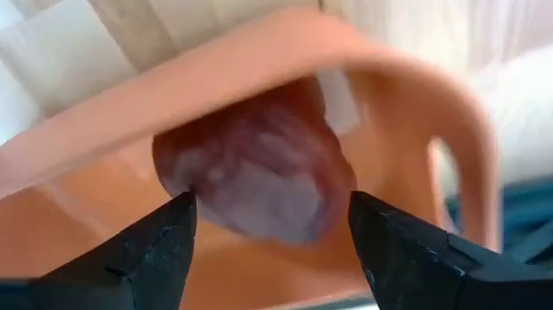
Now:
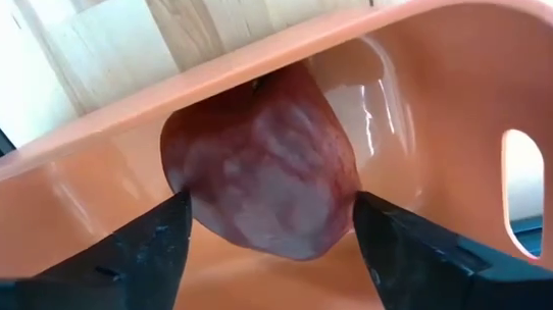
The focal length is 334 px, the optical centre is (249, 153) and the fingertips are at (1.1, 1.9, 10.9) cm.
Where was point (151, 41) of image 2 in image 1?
[103, 42]
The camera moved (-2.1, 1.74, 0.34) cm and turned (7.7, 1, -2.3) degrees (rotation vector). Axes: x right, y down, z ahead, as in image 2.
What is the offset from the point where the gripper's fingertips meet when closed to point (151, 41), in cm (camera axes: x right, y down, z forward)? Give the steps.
Same point in image 1: (103, 42)
Lens distortion: small
Without the rotation = (103, 42) rotated by (-7.7, -1, 2.3) degrees = (105, 84)
Shift in x = 105 - 151 = -46 px
Pixels from centre = 105 - 249 = -144 px
Depth = (focal length · move right - pixels from centre · move ahead) / shift = (334 · (-2.1) - (-144) · 0.34) / (-46) = (-701.4 - (-48.96)) / (-46) = -652.44 / (-46) = 14.2 cm
Right of the camera = (x - centre x) · depth / focal length = (151 - 249) · 14.2 / 334 = -4.2 cm
Down from the camera = (y - centre y) · depth / focal length = (41 - 153) · 14.2 / 334 = -4.8 cm
From the fingertips = (right, down, depth) - fingertips = (-4.2, -4.8, 14.2) - (1.1, 1.9, 10.9) = (-5.3, -6.7, 3.3) cm
Between the fingers? no
